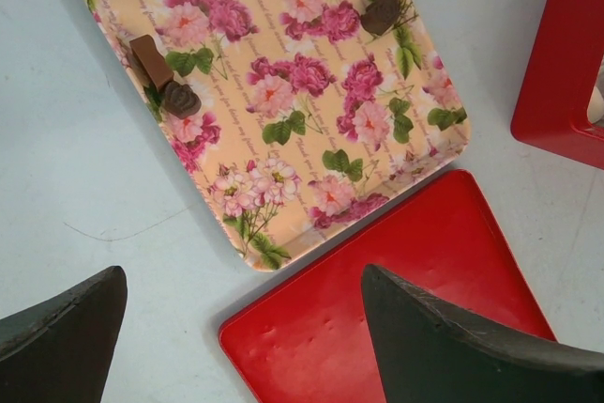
<question>From the wrist camera view, how far is the red box @ (x=551, y=125) from the fingertips? Tell me briefly.</question>
<answer>Around 29.8 centimeters, I'd say.</answer>
<question>Is the floral tray @ (x=330, y=120) beyond where the jaws end up after a 8 centimeters advance along their pointing direction? Return a boolean.</question>
<answer>True</answer>
<question>How far must the arm move sideways so the gripper is aligned with the floral tray @ (x=330, y=120)? Tell me briefly.</question>
<answer>Looks like 6.7 centimeters to the right.</answer>
